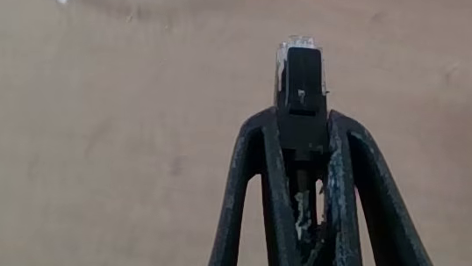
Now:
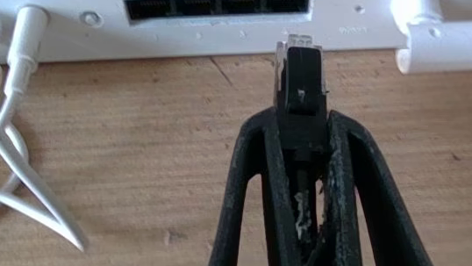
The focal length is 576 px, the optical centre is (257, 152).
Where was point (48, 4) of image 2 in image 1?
out of view
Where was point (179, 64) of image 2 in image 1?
out of view
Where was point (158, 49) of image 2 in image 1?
out of view
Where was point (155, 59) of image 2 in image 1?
out of view
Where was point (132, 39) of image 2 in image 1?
out of view
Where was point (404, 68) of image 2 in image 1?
out of view
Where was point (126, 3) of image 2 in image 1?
out of view
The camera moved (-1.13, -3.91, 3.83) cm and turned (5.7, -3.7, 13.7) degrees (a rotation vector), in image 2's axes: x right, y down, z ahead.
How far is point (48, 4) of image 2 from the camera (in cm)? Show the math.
Match in image 1: out of view, so can't triangulate
Depth ~ 16.0 cm
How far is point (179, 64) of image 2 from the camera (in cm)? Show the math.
Match in image 1: out of view, so can't triangulate
Depth ~ 18.0 cm
